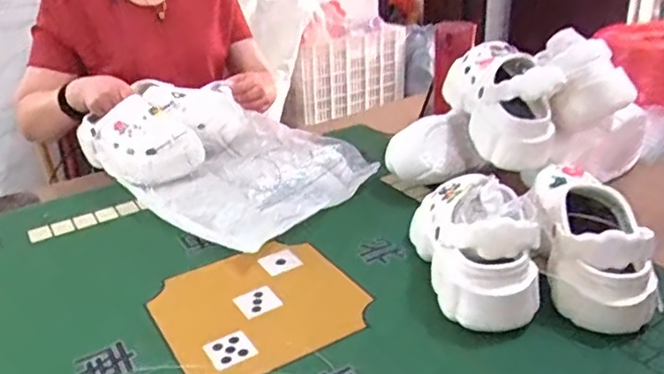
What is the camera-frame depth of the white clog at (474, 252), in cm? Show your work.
Edge pixels: (474, 173), (474, 330)
Real span across the line of sight ≈ 18.3 cm
Span in pixels = 330 - 173 = 157 px
Focal length ≈ 610 px
Depth = focal length * real span / span in pixels = 610 * 18.3 / 157 = 71.1 cm
